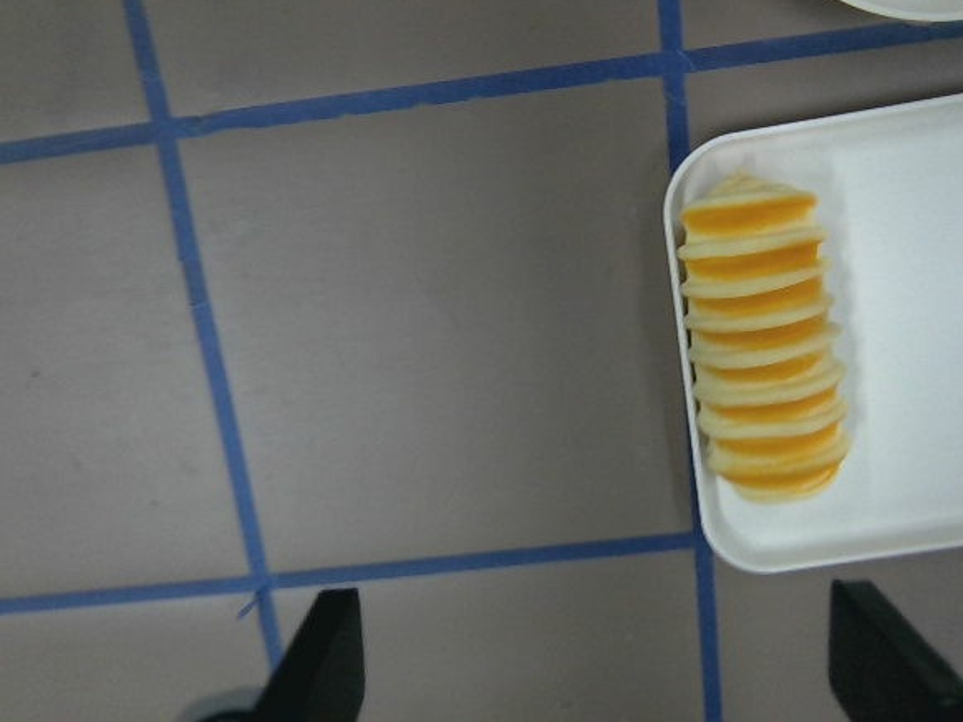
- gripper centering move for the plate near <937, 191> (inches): right by 6.9 and up by 3.8
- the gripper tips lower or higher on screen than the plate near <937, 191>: lower
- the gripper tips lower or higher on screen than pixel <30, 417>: lower
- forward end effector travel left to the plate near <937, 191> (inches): 8.3
